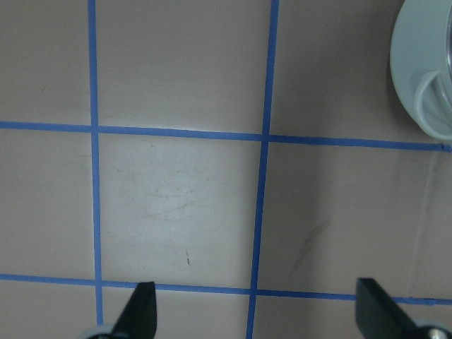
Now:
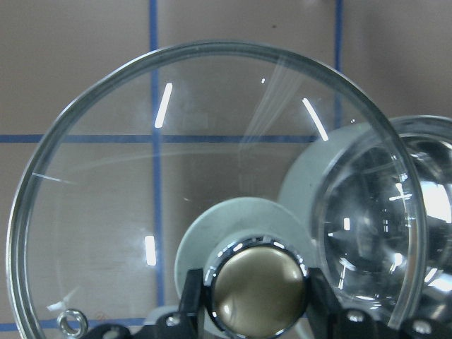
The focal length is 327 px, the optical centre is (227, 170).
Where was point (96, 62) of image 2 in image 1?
out of view
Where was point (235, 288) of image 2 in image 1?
out of view
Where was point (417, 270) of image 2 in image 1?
out of view
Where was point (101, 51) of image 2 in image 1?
out of view
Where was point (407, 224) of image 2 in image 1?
out of view
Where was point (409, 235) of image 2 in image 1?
out of view
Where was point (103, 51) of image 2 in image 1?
out of view
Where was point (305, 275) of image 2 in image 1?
moved
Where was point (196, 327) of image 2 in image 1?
on the gripper
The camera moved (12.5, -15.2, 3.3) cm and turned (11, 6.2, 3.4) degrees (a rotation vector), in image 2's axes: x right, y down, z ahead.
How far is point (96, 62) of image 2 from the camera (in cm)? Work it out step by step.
Match in image 1: out of view, so can't triangulate
Depth ≈ 41.4 cm
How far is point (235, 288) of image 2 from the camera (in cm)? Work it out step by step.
Match in image 1: out of view, so can't triangulate
Depth ≈ 14.3 cm
